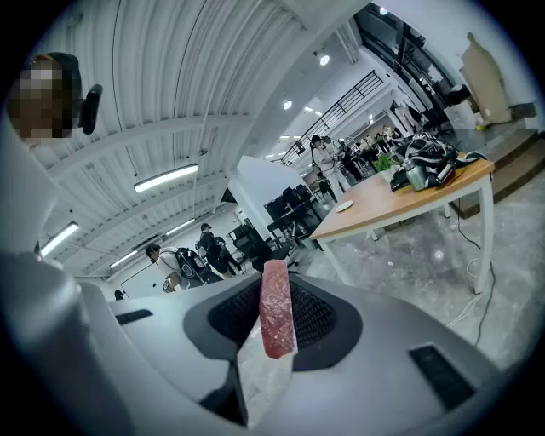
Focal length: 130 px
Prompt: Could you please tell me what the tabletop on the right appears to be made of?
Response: Wood, or a wood-look material

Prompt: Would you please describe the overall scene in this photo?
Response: This is a wide-angle, fisheye view of a large indoor space with a white ribbed ceiling, bright strip lights and a shiny grey floor. A pale grey robot or gripper body fills the foreground, with a reddish block-like piece near its middle, and a table with white legs stands to the right. Several people are standing in the background, and a face at the upper left has been pixelated.

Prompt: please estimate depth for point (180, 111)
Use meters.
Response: About 1.28 meters

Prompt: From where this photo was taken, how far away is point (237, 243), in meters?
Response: About 2.13 meters

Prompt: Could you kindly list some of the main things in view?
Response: Table, people, backpack, ceiling lights, green plant, railing, cables

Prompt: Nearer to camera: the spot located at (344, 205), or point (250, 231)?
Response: The spot located at (344, 205)

